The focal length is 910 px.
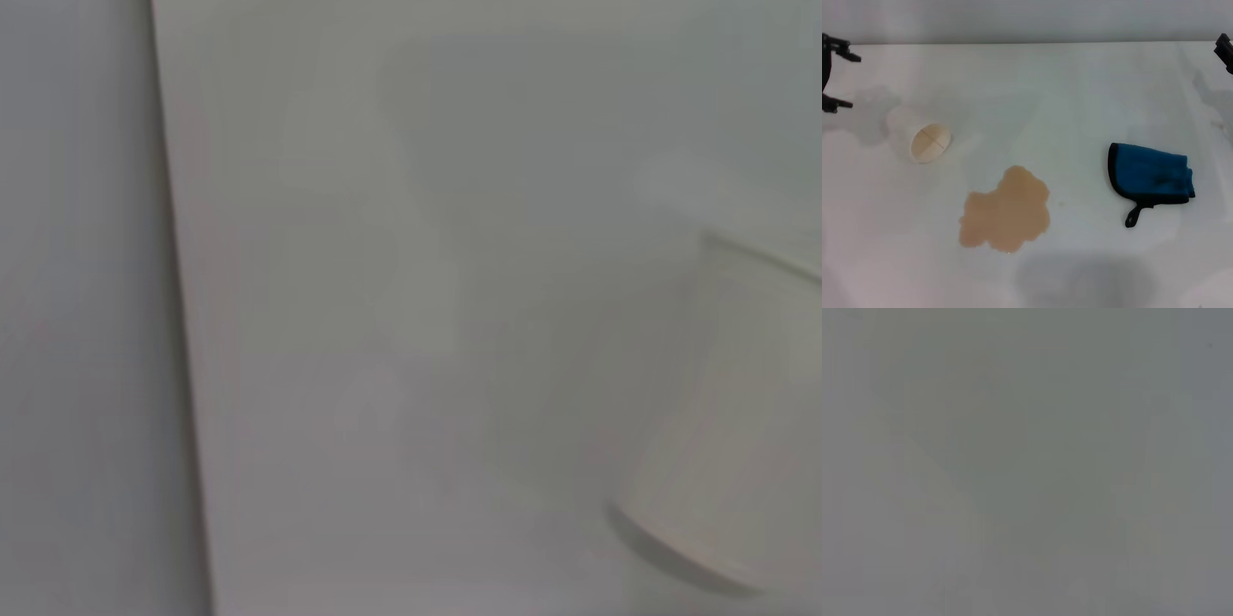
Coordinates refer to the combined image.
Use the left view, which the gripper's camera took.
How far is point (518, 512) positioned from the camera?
363 mm

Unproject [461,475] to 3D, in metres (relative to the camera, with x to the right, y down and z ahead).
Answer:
(0.021, 0.068, 0.368)

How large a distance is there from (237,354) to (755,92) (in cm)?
23.2

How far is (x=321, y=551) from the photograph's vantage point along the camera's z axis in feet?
1.267

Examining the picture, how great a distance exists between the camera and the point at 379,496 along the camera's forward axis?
378 mm

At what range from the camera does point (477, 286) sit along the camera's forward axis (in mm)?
362

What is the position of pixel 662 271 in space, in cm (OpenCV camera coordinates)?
(9.5, -1.4, 34.5)

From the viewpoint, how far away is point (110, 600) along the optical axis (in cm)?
37.5

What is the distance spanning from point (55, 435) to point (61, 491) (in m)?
0.022

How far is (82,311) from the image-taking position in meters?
0.379

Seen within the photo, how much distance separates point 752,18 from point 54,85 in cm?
27.4

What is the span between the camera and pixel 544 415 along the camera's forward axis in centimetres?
35.8

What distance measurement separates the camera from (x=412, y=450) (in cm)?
37.3

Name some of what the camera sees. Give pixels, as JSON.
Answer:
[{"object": "cup", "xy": [767, 432]}]

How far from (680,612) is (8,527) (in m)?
0.254
